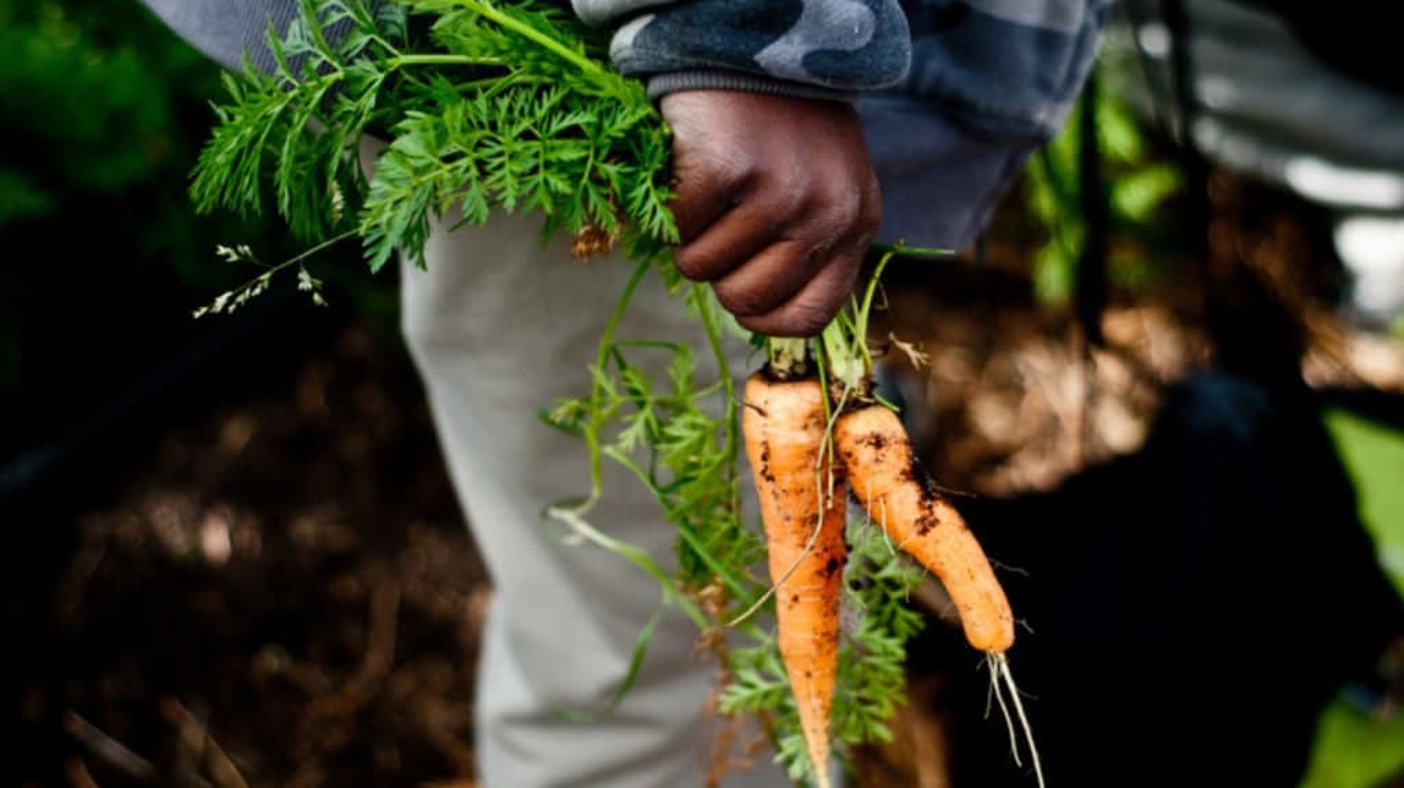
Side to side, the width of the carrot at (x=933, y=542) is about 2.8 centimeters.
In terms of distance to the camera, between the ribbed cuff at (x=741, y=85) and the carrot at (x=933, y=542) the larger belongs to the carrot.
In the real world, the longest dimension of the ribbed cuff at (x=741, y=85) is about 7.6 centimeters.
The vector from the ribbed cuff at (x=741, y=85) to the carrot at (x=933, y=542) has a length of 22.8 centimeters.
